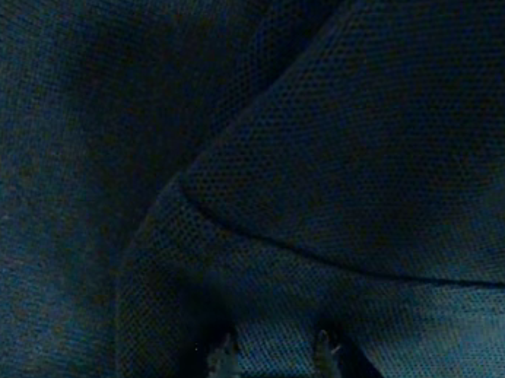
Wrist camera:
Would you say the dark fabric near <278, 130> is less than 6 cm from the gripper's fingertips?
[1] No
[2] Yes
2
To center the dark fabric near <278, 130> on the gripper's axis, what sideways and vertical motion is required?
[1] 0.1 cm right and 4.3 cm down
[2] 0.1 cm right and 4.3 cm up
2
